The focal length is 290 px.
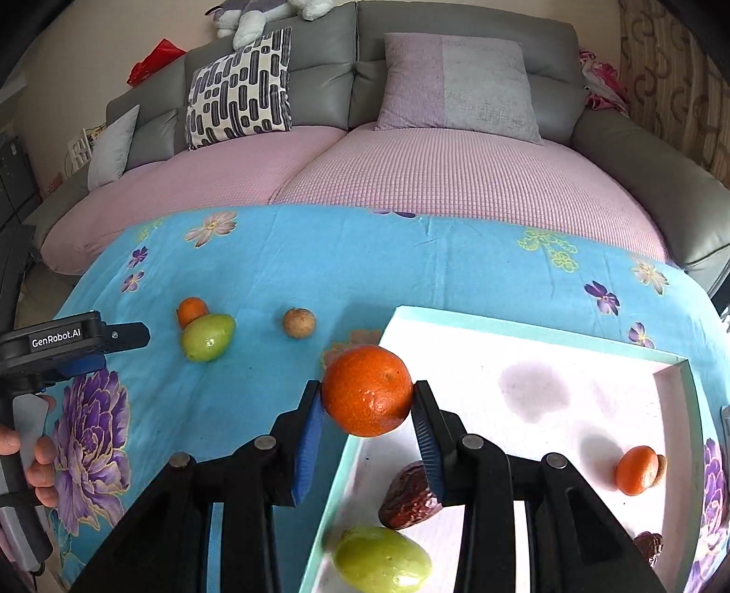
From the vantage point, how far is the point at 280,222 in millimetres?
338

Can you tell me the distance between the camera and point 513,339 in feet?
0.601

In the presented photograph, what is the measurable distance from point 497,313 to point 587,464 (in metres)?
0.144

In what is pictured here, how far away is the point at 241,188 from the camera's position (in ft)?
1.558

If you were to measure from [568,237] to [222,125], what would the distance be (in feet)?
2.912

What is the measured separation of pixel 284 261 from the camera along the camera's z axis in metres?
0.289

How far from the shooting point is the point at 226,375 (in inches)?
8.03

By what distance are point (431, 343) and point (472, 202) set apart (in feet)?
0.800

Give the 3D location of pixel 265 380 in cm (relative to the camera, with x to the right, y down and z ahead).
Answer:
(-7.4, 6.2, 20.0)

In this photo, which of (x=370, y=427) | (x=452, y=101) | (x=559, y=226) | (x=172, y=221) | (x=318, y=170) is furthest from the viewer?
(x=452, y=101)

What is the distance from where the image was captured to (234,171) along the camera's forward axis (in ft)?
1.713

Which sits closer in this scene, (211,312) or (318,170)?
(211,312)

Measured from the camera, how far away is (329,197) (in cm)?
41.5

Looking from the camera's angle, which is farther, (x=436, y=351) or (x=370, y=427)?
(x=436, y=351)

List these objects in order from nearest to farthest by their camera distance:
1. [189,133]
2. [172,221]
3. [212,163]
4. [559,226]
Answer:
1. [559,226]
2. [172,221]
3. [212,163]
4. [189,133]

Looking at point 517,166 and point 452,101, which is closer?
point 517,166

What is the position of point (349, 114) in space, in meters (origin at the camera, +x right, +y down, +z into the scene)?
(-0.047, -0.581, 0.782)

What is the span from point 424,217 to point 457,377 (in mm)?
208

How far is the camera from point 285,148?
0.607m

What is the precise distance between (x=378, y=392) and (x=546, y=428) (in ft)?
0.449

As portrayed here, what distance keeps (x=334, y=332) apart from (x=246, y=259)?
5.79 inches

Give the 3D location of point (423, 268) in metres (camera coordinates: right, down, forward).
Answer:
(0.054, -0.027, 0.265)

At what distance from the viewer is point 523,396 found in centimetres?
16.9
